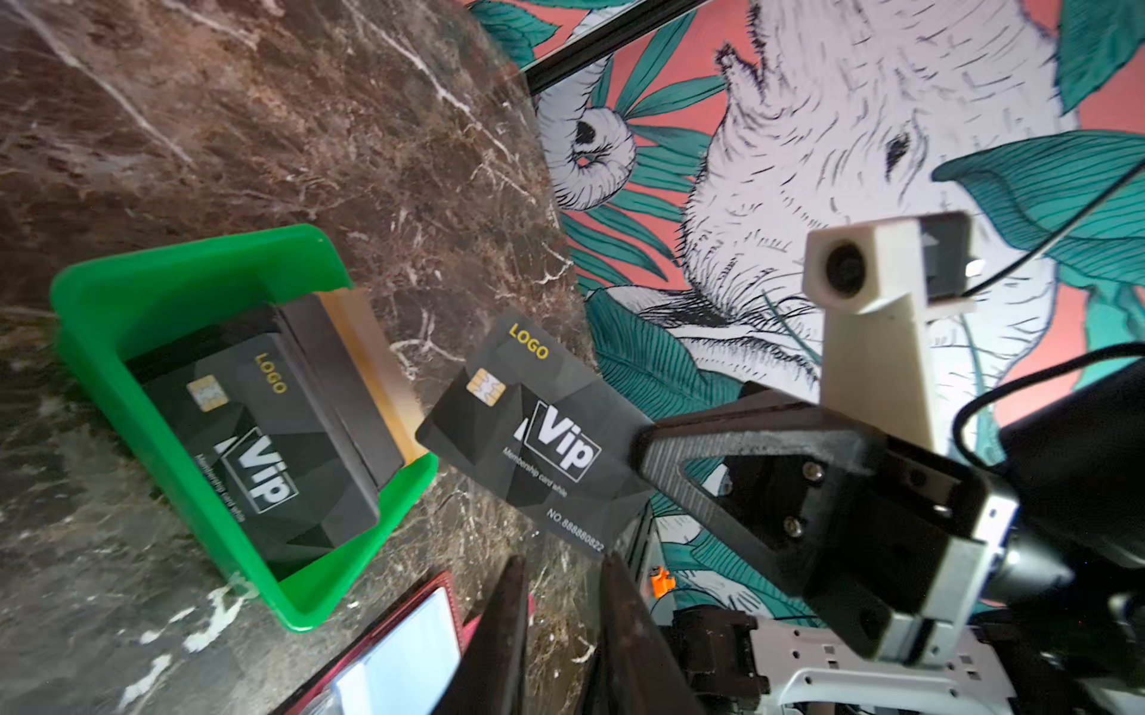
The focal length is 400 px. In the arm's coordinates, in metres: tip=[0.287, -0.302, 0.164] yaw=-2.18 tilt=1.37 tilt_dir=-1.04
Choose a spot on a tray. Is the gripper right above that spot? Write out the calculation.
Tray: pixel (185, 253)
Where the gripper would land: (190, 610)
Error right in the picture ≈ -0.067 m
Error up in the picture ≈ 0.092 m
Picture right, in the arm's axes = (cos(yaw), sin(yaw)) = (cos(-2.18), sin(-2.18)) = (-0.572, -0.820)
Picture up, in the arm's axes = (-sin(yaw), cos(yaw)) = (0.820, -0.572)
Move = error right * picture right + error up * picture up = -0.067 * (-0.572, -0.820) + 0.092 * (0.820, -0.572) = (0.114, 0.002) m
New position = tip + move = (0.287, -0.302) + (0.114, 0.002) = (0.401, -0.300) m
Distance to move = sqrt(0.114^2 + 0.002^2) = 0.114 m
Lined up (within 0.02 m)? 0.114 >= 0.02, so no
